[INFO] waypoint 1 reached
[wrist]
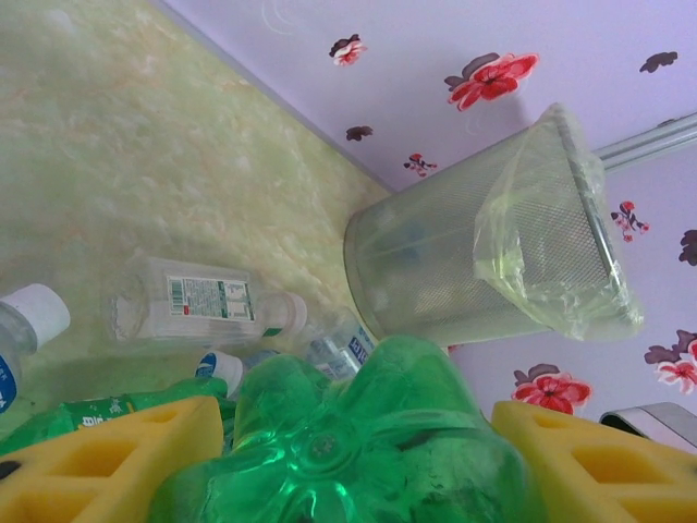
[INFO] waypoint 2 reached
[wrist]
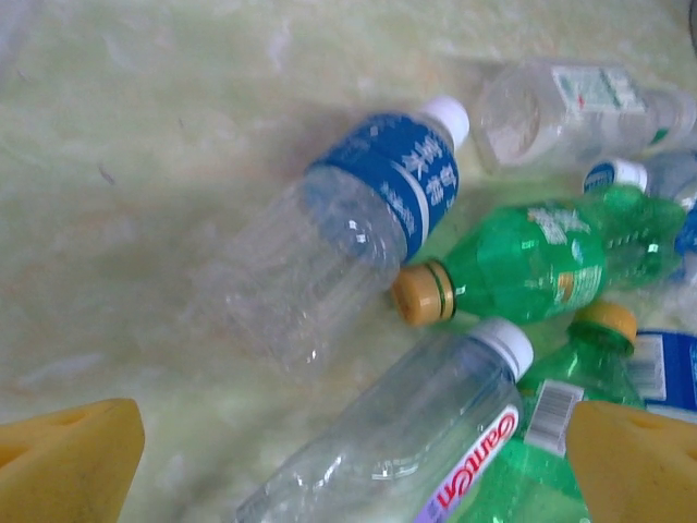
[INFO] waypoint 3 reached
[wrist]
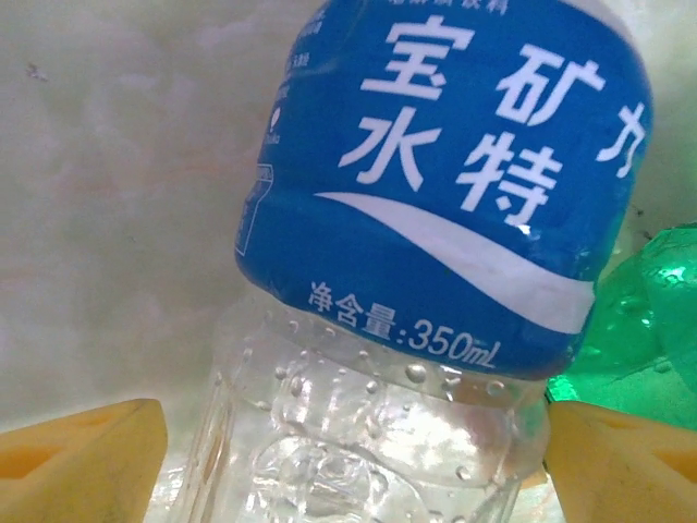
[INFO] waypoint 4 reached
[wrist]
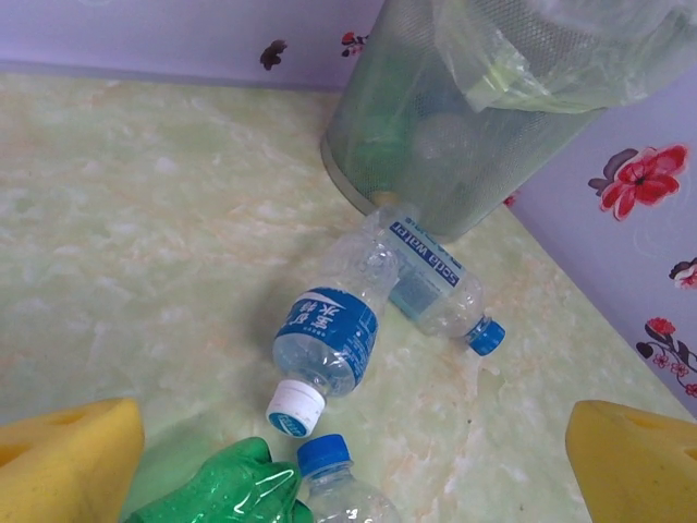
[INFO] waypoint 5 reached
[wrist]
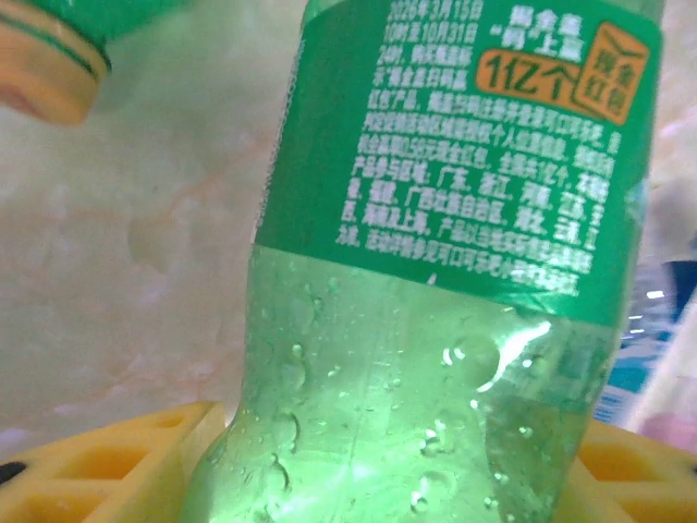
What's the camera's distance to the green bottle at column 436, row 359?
Depth: 54 mm.
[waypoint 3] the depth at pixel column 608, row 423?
Around 72 mm.
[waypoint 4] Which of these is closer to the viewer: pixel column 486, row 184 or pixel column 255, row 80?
The closer one is pixel column 486, row 184.
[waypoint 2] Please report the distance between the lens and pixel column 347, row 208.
It's roughly 169 mm from the lens.
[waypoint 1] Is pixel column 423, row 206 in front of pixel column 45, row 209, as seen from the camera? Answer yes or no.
no
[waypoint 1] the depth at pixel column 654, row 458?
Looks like 65 mm.
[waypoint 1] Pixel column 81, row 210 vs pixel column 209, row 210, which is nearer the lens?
Pixel column 81, row 210 is closer to the camera.
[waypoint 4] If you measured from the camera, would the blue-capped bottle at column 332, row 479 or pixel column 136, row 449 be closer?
It's pixel column 136, row 449.
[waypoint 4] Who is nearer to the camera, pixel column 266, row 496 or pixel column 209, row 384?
Looks like pixel column 266, row 496.
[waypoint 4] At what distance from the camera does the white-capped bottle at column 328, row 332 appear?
It's roughly 265 mm from the lens.
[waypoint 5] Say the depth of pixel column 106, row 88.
I'd say 147 mm.
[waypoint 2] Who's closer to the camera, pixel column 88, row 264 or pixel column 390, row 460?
That's pixel column 390, row 460.
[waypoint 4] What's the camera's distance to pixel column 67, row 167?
Its depth is about 322 mm.
